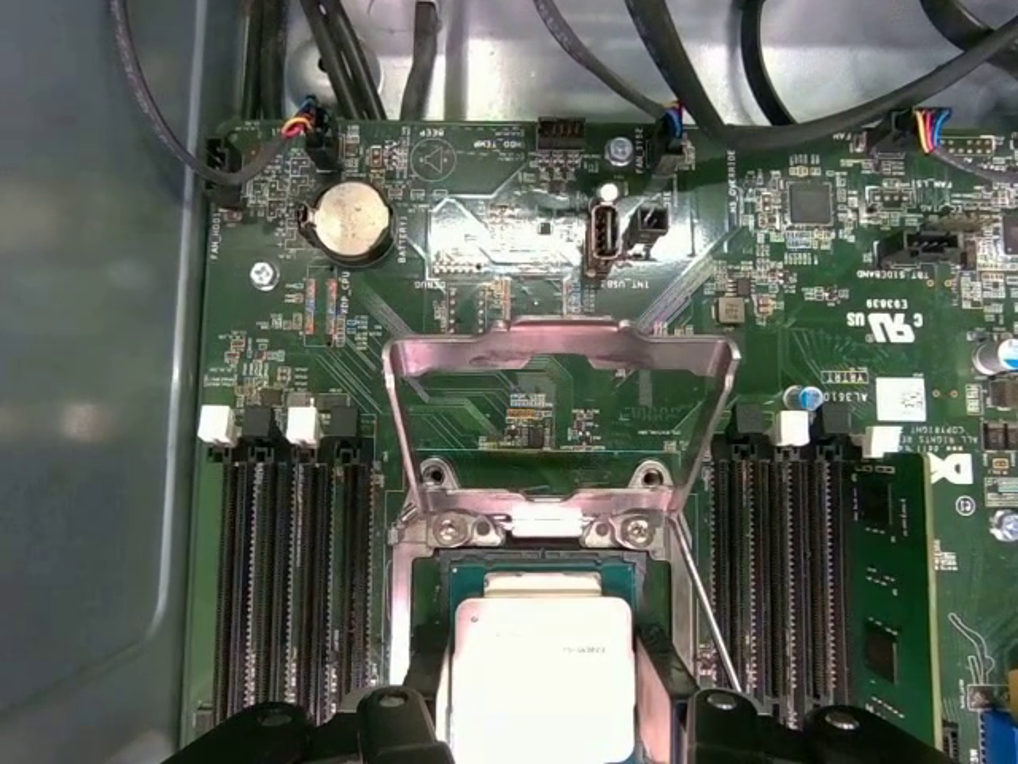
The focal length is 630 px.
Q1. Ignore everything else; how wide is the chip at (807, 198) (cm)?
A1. 1.1

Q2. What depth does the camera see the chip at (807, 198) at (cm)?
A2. 17.0

